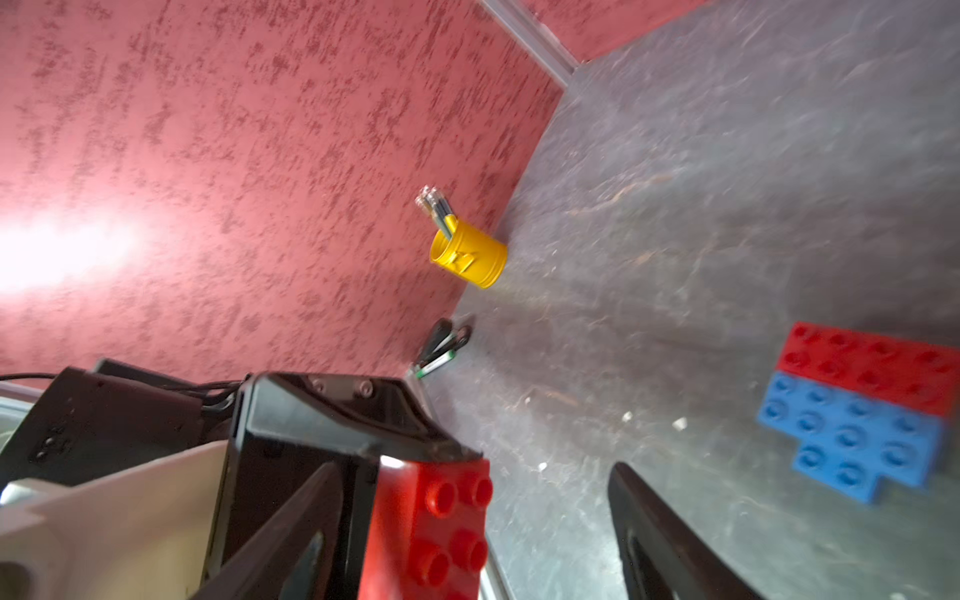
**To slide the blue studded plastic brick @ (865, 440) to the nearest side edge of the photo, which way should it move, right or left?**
right

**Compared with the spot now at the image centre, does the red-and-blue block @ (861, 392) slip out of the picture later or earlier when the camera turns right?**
later

